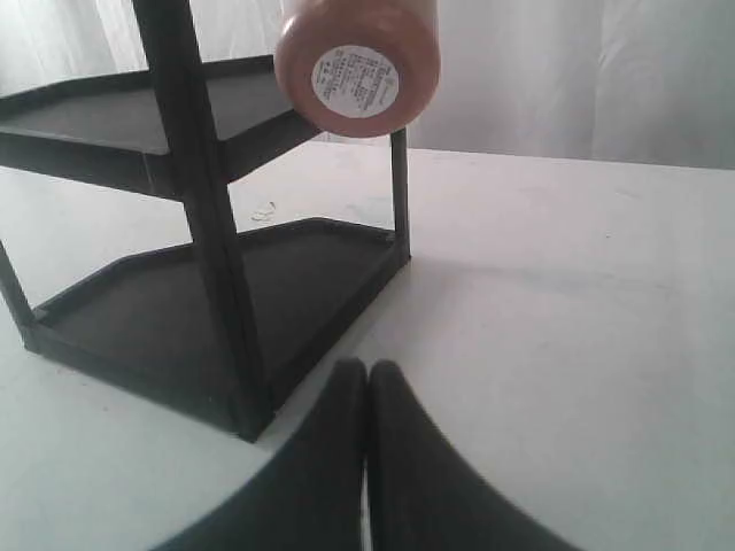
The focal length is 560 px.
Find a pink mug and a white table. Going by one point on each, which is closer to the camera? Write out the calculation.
Pink mug: at (357, 64), depth ~ 28.1 cm
White table: at (575, 299), depth ~ 45.4 cm
Depths: 28.1 < 45.4
Answer: pink mug
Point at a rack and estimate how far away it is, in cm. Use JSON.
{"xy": [194, 230], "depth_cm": 28.0}
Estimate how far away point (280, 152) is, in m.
0.324
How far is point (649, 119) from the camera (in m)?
0.737
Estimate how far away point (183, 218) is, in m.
0.647
